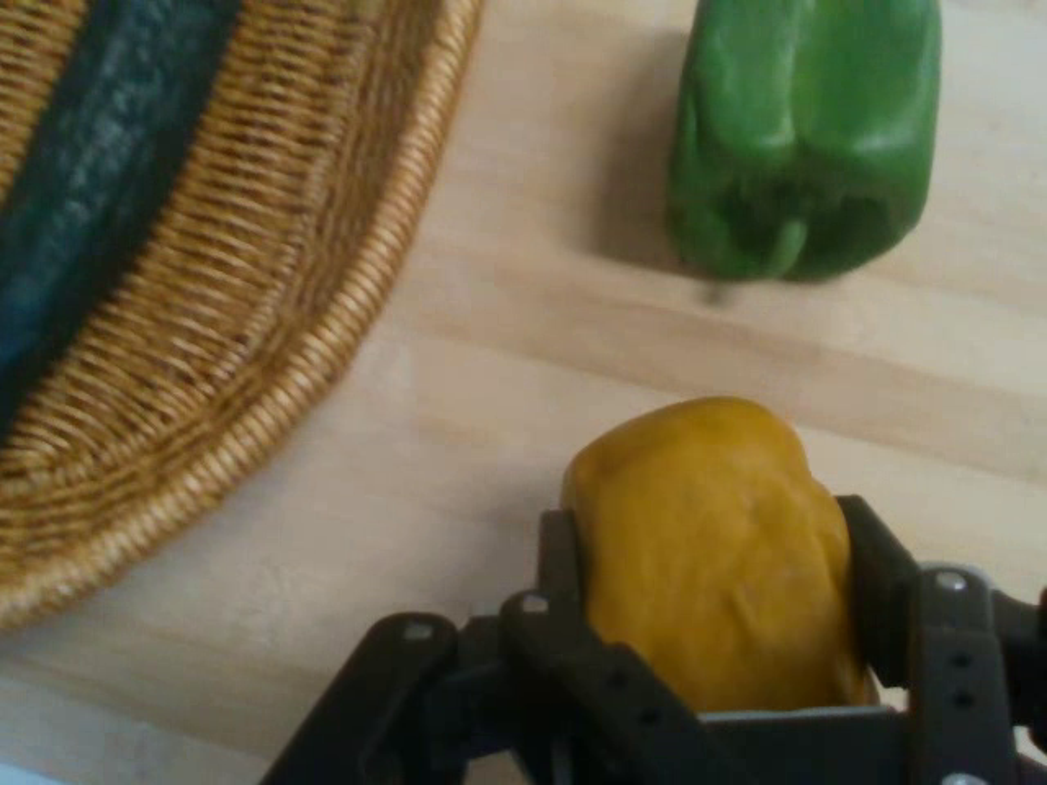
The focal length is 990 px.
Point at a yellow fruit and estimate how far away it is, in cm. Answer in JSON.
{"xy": [717, 547], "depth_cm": 16.2}
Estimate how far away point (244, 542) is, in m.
0.263
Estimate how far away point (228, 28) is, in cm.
28.5
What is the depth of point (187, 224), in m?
0.279
